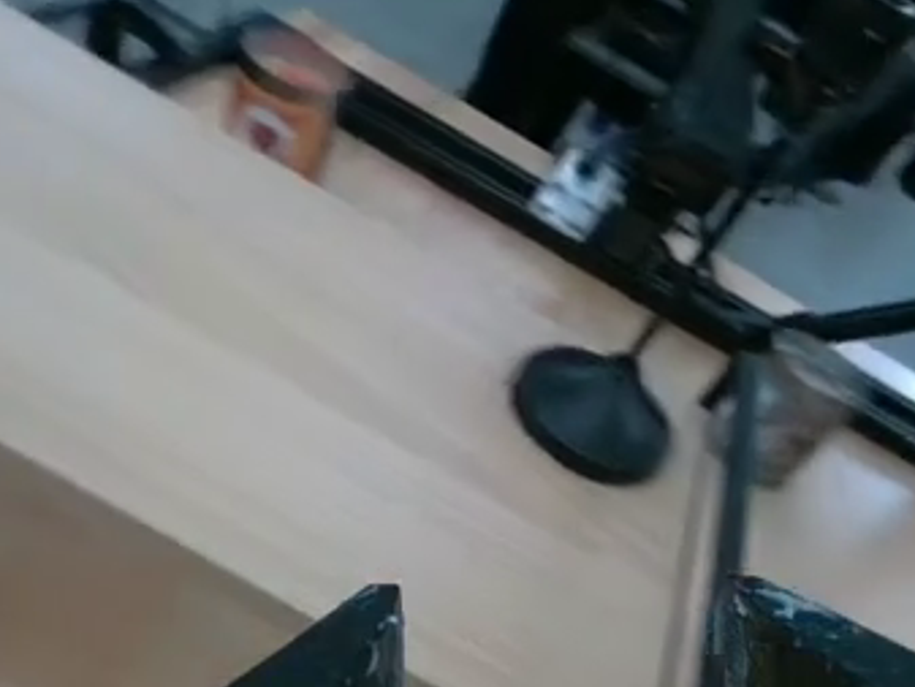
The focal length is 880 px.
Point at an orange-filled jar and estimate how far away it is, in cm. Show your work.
Location: (294, 80)
Opposite edges: (235, 84), (336, 114)
Size in pixels = √((336 − 235)² + (114 − 84)²) = 105 px
Physical size ≈ 6.8 cm
Depth = focal length × physical size ÷ size in pixels = 880 × 6.8 ÷ 105 = 57.0 cm
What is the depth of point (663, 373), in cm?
68.1
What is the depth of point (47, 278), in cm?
27.4
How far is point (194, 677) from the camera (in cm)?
36.3
